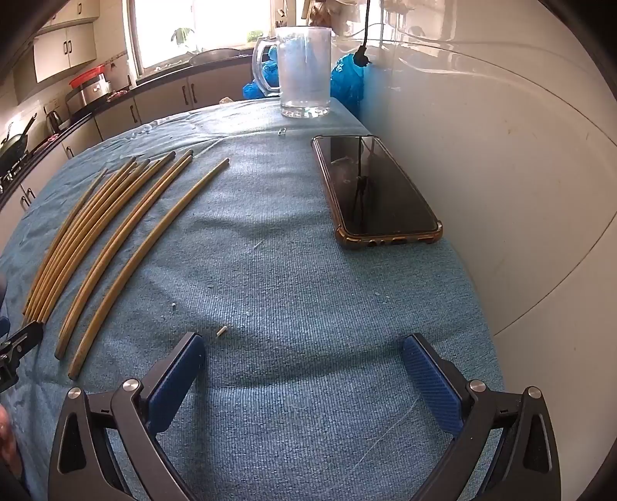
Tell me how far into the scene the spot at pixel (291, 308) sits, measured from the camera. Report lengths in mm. 127
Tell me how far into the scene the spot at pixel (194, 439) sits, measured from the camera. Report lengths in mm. 82
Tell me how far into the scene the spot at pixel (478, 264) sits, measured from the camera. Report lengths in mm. 236
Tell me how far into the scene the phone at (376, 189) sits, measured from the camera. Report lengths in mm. 177
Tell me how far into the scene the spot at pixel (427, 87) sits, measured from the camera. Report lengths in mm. 244
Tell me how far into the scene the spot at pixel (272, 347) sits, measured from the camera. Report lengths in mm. 114
